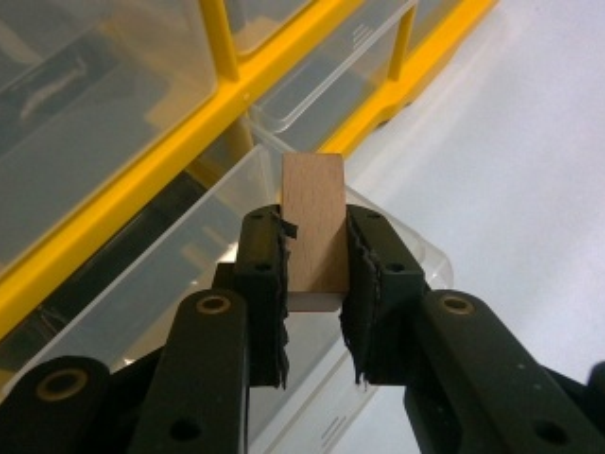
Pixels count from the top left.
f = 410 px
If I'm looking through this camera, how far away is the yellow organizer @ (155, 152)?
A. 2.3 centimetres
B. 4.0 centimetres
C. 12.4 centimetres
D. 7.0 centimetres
C.
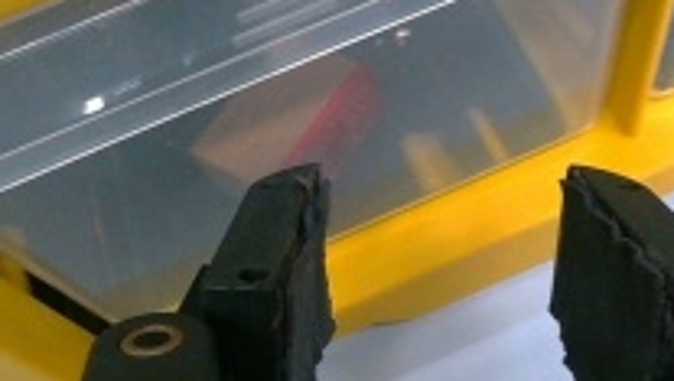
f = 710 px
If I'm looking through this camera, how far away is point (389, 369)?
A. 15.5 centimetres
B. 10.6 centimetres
A.
